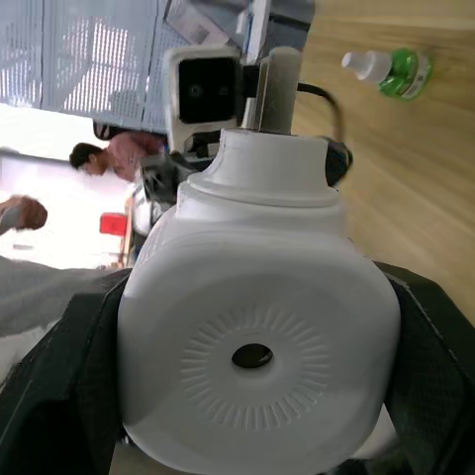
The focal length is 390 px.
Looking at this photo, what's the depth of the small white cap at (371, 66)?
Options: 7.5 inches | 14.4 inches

14.4 inches

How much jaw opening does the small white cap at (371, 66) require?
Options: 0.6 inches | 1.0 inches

1.0 inches

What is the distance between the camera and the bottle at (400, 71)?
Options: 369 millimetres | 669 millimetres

369 millimetres

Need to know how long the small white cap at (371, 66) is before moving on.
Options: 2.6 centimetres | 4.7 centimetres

4.7 centimetres

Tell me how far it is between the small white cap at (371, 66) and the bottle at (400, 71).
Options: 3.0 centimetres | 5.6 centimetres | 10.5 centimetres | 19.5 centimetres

3.0 centimetres

